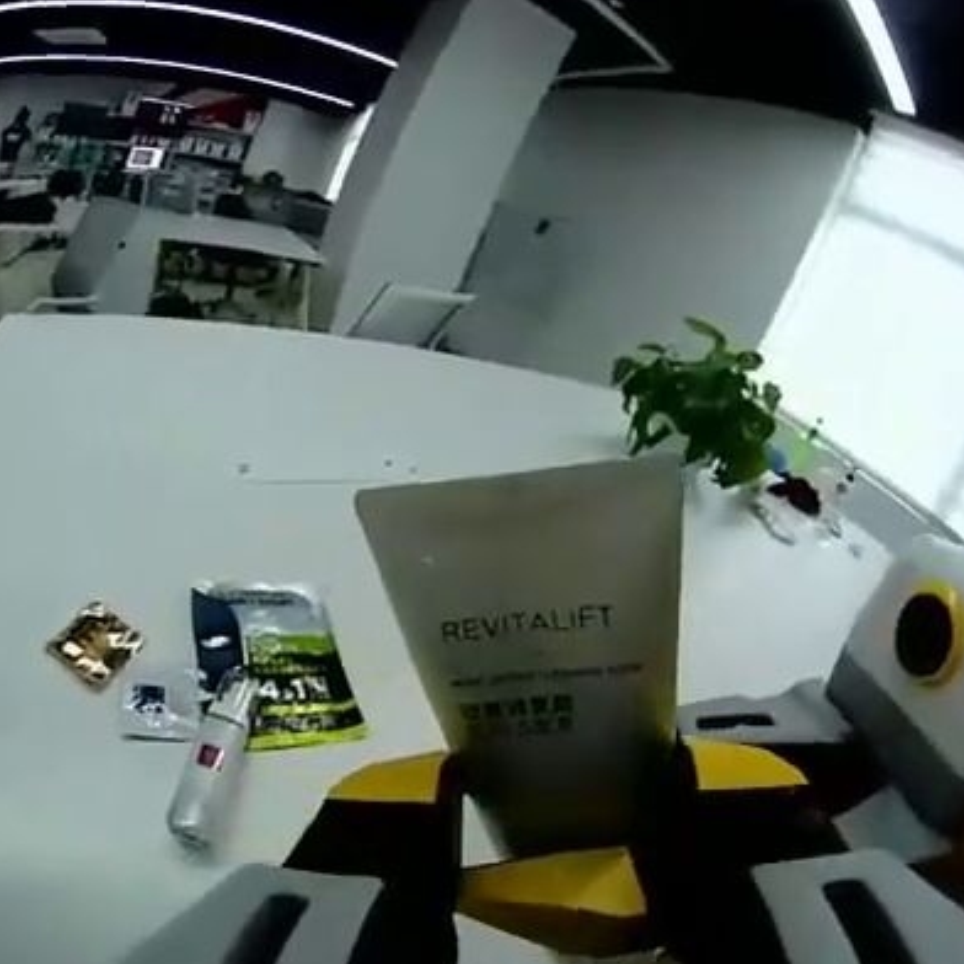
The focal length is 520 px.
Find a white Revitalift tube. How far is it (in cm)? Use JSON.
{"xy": [529, 581], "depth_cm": 8.6}
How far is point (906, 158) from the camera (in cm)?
171.7
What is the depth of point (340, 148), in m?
5.22
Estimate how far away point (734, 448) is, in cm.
99.8
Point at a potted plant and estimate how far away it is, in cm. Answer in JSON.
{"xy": [704, 399], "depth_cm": 96.3}
